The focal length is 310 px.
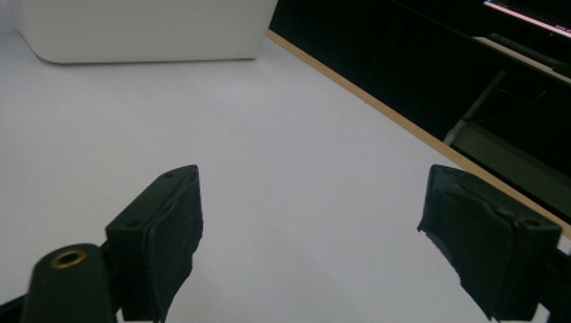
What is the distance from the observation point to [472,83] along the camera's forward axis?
1.65 meters

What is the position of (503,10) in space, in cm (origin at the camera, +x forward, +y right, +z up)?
(135.8, 96.2, 66.5)

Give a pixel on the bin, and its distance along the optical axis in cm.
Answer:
[139, 26], 30.3 cm

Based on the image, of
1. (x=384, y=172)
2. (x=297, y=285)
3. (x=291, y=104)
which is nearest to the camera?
(x=297, y=285)

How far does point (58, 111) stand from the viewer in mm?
238

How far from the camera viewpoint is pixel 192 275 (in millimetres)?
173

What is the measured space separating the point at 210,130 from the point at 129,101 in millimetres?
76

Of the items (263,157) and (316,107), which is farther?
(316,107)

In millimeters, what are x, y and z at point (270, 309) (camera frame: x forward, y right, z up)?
(172, -8, -83)

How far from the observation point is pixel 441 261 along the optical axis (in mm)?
247

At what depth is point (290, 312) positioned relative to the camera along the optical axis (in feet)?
0.57

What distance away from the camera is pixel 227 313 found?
0.533ft

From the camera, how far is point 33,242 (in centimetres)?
15.8

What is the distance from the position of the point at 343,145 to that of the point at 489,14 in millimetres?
1505

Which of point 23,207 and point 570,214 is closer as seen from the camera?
point 23,207

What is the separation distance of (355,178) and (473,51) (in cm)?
95.4

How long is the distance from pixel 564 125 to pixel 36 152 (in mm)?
2051

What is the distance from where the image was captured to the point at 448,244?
86 mm
